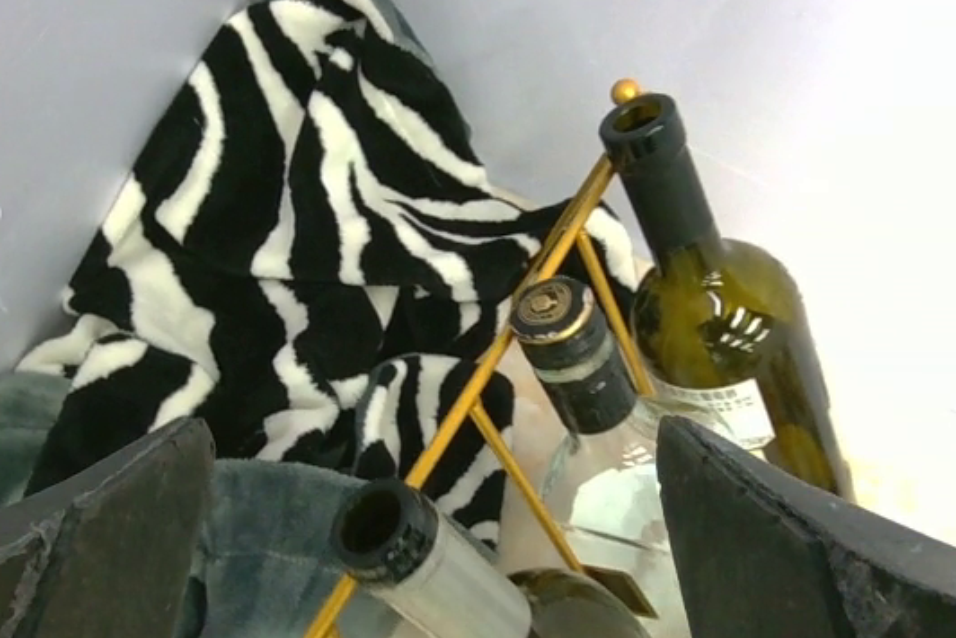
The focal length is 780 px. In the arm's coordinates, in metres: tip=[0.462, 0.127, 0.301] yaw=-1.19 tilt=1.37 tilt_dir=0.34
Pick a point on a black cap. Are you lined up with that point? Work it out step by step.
Black cap: at (383, 538)
Spot straight below the gripper: (374, 524)
Gap right in the image ~ 0.003 m
Gap up in the image ~ -0.003 m
Image right, in the arm's axes = (cos(yaw), sin(yaw)) = (cos(-1.19), sin(-1.19)) = (0.372, -0.928)
Image up, in the arm's axes = (-sin(yaw), cos(yaw)) = (0.928, 0.372)
Move = gap right * image right + gap up * image up = 0.003 * (0.372, -0.928) + (-0.003) * (0.928, 0.372) = (-0.002, -0.004) m
New position = tip + move = (0.462, 0.127) + (-0.002, -0.004) = (0.460, 0.123) m
Distance to move = sqrt((-0.002)**2 + (-0.004)**2) = 0.004 m
Lined up (within 0.02 m)? 0.004 < 0.02, so yes
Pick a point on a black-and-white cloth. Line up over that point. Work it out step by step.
Black-and-white cloth: at (309, 254)
Spot straight below the gripper: (374, 524)
Gap right in the image ~ -0.016 m
Gap up in the image ~ 0.180 m
Image right, in the arm's axes = (cos(yaw), sin(yaw)) = (cos(-1.19), sin(-1.19)) = (0.372, -0.928)
Image up, in the arm's axes = (-sin(yaw), cos(yaw)) = (0.928, 0.372)
Move = gap right * image right + gap up * image up = -0.016 * (0.372, -0.928) + 0.180 * (0.928, 0.372) = (0.161, 0.082) m
New position = tip + move = (0.462, 0.127) + (0.161, 0.082) = (0.623, 0.209) m
Distance to move = sqrt(0.161**2 + 0.082**2) = 0.181 m
Lined up before moving (within 0.02 m)? 0.181 >= 0.02, so no
